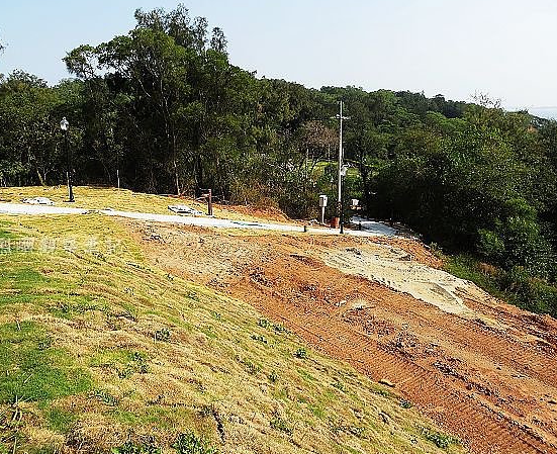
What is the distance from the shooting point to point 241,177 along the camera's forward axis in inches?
725

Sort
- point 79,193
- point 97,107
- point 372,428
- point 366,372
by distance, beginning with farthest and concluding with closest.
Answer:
point 97,107
point 79,193
point 366,372
point 372,428

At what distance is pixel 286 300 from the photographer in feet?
25.2

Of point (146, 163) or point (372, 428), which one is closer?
point (372, 428)

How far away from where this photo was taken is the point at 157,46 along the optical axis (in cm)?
1603

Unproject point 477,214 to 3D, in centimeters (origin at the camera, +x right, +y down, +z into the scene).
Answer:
(672, -41, 1619)

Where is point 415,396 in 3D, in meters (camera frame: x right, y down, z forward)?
(1.57, 1.94, 5.40)

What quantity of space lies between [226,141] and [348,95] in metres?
37.9

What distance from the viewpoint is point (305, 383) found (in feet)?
15.5

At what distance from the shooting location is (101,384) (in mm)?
3273

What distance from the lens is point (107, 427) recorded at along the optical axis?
2.80 m

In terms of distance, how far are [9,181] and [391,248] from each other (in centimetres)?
1376

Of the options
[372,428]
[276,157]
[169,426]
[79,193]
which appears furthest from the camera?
[276,157]

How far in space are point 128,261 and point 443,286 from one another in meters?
6.67

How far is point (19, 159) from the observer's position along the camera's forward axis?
16740mm

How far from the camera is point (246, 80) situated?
16841 millimetres

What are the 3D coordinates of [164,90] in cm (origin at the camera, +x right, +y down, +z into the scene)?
(-417, -498, 1725)

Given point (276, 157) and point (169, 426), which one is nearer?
point (169, 426)

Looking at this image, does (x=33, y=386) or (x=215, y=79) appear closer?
(x=33, y=386)

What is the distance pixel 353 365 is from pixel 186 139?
13.5 meters

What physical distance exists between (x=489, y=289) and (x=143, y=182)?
13.5 meters

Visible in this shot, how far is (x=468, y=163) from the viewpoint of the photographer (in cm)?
1673

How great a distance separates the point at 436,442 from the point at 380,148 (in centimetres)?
3016
